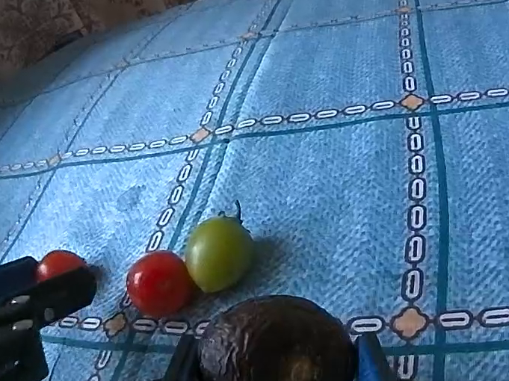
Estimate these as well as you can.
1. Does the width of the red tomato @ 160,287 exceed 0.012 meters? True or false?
True
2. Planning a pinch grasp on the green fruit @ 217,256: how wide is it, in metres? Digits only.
0.029
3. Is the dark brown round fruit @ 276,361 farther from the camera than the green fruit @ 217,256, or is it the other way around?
green fruit
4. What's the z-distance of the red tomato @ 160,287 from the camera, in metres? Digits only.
0.180
